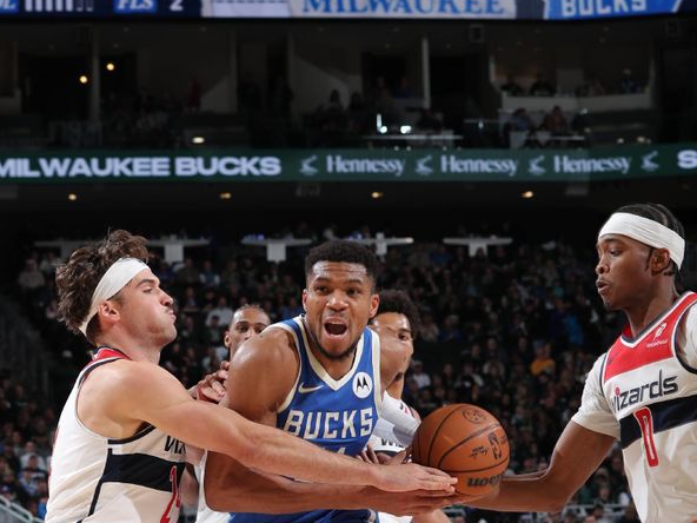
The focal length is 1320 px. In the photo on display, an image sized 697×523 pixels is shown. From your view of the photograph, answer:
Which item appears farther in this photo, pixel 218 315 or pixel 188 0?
pixel 188 0

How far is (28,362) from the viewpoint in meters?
24.6

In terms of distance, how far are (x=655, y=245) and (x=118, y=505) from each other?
2.56 meters

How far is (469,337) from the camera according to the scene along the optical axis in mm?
24751

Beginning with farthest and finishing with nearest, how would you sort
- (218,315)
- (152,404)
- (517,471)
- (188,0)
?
(188,0) → (218,315) → (517,471) → (152,404)

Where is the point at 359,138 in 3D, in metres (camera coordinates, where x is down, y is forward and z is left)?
(-2.64, 28.39, -0.24)

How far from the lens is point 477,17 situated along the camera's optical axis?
97.6 ft

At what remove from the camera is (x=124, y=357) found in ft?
18.1

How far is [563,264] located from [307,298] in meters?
22.7

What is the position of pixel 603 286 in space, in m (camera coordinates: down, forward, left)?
(0.11, 5.91, -1.13)

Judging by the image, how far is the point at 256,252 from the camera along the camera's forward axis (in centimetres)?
2828

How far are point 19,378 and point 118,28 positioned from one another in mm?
10030

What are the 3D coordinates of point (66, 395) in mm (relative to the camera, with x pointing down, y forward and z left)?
(2379, 23447, 5017)

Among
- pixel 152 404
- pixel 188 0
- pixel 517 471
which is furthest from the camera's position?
pixel 188 0

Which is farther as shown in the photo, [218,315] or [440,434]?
[218,315]

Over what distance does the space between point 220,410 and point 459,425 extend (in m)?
1.13

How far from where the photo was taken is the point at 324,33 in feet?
105

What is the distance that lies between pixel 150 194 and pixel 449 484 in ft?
83.1

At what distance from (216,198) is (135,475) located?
83.9 feet

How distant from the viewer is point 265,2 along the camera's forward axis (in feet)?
95.4

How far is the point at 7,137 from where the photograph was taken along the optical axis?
27.6 meters

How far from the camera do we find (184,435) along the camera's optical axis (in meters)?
5.11
